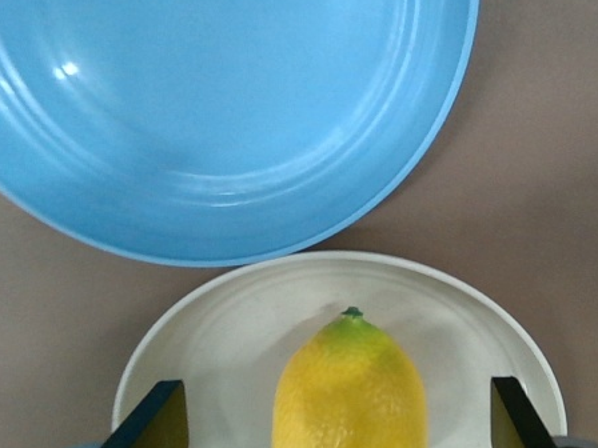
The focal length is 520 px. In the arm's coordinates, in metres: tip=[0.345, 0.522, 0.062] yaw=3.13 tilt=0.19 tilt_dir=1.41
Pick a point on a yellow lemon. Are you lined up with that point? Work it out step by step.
Yellow lemon: at (351, 423)
Where the gripper would land: (345, 342)
Offset right in the image ≈ 0.003 m
Offset up in the image ≈ -0.018 m
Image right, in the arm's axes = (cos(yaw), sin(yaw)) = (cos(3.13), sin(3.13)) = (-1.000, 0.012)
Image up, in the arm's axes = (-sin(yaw), cos(yaw)) = (-0.012, -1.000)
Move = offset right · image right + offset up · image up = 0.003 · (-1.000, 0.012) + (-0.018) · (-0.012, -1.000) = (-0.003, 0.018) m
Goal = tip + move = (0.345, 0.522) + (-0.003, 0.018) = (0.342, 0.540) m
Length of the move = √((-0.003)² + 0.018²) = 0.018 m
Lined up (within 0.02 m)? 0.018 < 0.02, so yes
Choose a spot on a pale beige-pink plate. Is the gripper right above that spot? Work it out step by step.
Pale beige-pink plate: at (210, 330)
Where the gripper would land: (345, 342)
Offset right in the image ≈ -0.059 m
Offset up in the image ≈ -0.011 m (as if seen from straight overhead; perspective puts the point's pixel above the landing spot)
Image right, in the arm's axes = (cos(yaw), sin(yaw)) = (cos(3.13), sin(3.13)) = (-1.000, 0.012)
Image up, in the arm's axes = (-sin(yaw), cos(yaw)) = (-0.012, -1.000)
Move = offset right · image right + offset up · image up = -0.059 · (-1.000, 0.012) + (-0.011) · (-0.012, -1.000) = (0.059, 0.010) m
Goal = tip + move = (0.345, 0.522) + (0.059, 0.010) = (0.404, 0.532) m
Length of the move = √(0.059² + 0.010²) = 0.060 m
Lined up (within 0.02 m)? 0.060 ≥ 0.02, so no
